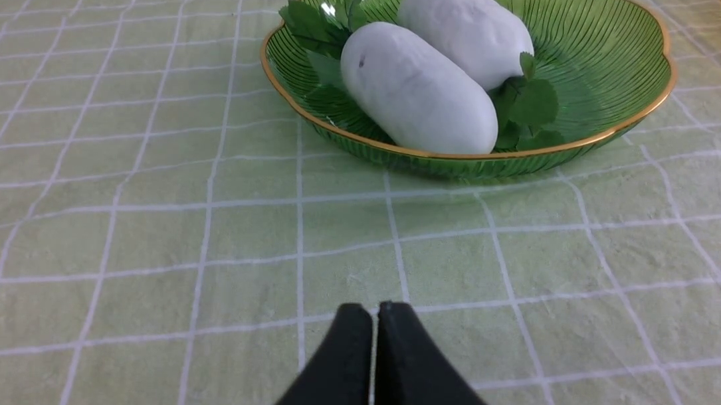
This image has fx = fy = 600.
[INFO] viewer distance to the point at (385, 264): 28.6 centimetres
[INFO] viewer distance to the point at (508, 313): 26.4 centimetres
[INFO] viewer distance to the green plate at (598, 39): 41.0 centimetres
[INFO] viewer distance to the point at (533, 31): 44.0 centimetres
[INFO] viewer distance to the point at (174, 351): 25.5 centimetres
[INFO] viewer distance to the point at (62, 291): 28.1 centimetres
